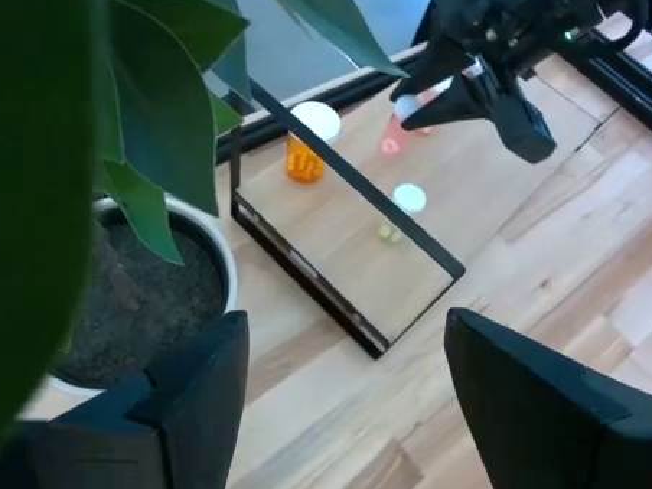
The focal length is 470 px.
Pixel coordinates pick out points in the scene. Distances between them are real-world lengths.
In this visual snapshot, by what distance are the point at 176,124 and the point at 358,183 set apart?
227mm

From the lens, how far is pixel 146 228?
83 millimetres

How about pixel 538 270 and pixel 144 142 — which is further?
pixel 538 270

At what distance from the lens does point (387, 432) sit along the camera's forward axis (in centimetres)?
39.6

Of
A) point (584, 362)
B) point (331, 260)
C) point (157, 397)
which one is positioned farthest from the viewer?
point (584, 362)

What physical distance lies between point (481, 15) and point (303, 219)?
0.215 metres

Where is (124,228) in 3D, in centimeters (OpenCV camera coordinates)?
(-13.9, -1.1, 31.6)

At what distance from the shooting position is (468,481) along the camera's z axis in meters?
0.390

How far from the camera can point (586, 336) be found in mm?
477

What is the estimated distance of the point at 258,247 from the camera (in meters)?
0.459

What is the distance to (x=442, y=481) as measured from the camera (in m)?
0.386

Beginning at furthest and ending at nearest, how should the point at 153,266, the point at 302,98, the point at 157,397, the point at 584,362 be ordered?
the point at 302,98 > the point at 584,362 > the point at 153,266 > the point at 157,397

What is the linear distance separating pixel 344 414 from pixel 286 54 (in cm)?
162.3

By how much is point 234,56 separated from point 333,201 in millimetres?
360

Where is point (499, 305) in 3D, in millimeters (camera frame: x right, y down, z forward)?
(174, 61, 477)

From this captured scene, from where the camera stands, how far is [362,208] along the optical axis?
0.450 m

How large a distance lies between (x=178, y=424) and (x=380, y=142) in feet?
1.504

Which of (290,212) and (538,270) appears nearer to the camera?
(290,212)

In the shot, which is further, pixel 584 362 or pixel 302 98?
pixel 302 98

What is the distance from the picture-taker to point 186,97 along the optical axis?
2.78 inches

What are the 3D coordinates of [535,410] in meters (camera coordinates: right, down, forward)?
(0.032, 0.026, 0.073)

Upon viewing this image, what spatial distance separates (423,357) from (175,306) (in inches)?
9.49

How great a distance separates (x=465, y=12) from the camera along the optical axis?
31.2cm
